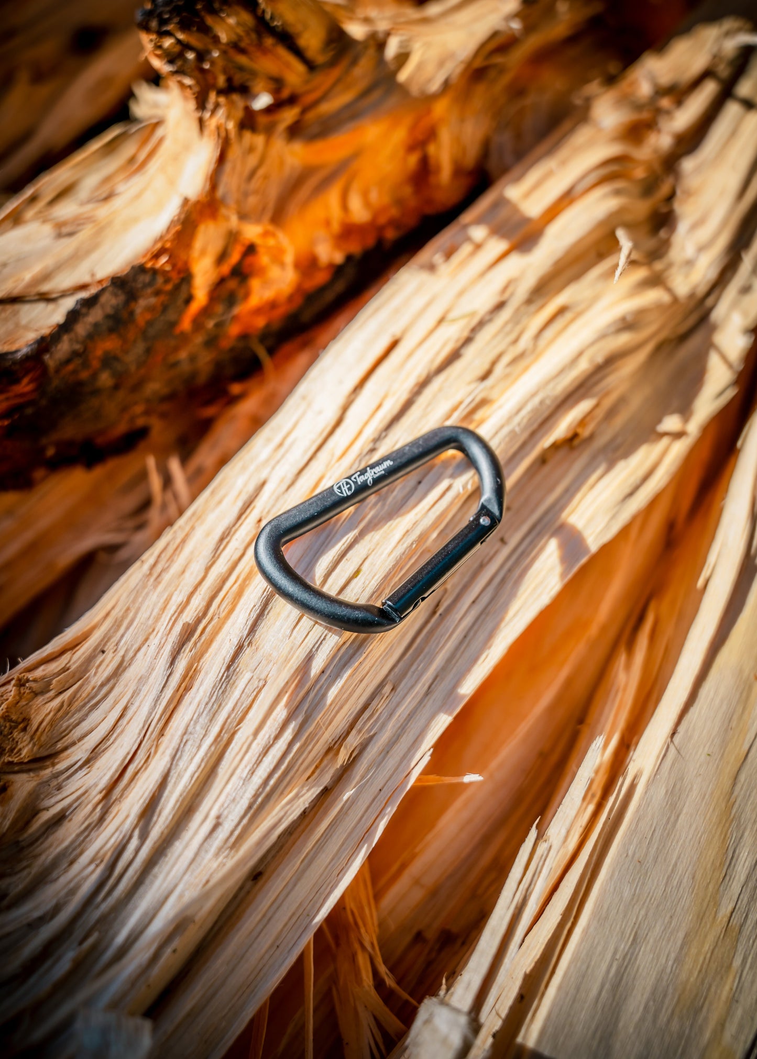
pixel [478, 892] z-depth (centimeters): 21
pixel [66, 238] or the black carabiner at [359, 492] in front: black carabiner at [359, 492]
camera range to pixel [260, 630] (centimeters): 20
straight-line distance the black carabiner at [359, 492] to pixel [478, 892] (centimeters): 13
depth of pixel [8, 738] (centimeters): 19
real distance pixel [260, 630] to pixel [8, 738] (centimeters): 8
